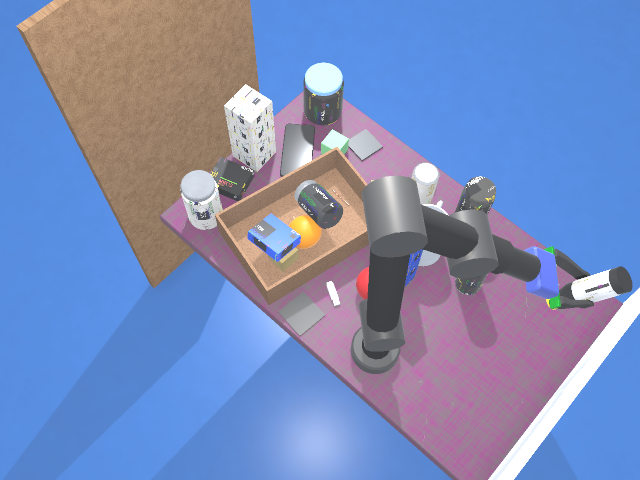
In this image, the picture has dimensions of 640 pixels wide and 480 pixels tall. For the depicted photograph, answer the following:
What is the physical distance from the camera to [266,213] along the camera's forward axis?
1536mm

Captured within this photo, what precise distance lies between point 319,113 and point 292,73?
1.118 m

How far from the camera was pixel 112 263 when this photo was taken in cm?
230.9

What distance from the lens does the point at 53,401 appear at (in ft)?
6.926

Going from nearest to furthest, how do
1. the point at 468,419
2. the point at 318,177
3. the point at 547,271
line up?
the point at 547,271
the point at 468,419
the point at 318,177

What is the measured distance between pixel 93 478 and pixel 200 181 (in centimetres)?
106.5

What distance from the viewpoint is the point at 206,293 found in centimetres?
226.7

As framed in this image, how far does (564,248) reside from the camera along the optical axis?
2352 mm

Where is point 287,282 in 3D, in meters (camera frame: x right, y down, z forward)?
(-0.064, 0.083, 1.407)

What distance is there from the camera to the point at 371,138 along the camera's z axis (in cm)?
162.2

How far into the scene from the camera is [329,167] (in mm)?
1572

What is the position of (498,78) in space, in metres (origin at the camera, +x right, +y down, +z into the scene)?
(0.661, -0.598, 2.659)

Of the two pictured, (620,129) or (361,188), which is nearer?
(361,188)

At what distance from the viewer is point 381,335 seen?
1.220 metres

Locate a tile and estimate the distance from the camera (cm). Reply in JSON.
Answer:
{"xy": [301, 313], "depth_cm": 143.6}

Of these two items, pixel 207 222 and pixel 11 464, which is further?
pixel 11 464

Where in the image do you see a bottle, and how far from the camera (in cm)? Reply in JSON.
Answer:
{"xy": [598, 286], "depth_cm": 118.2}

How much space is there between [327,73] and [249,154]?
24.5 cm

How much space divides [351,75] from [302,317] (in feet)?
4.759
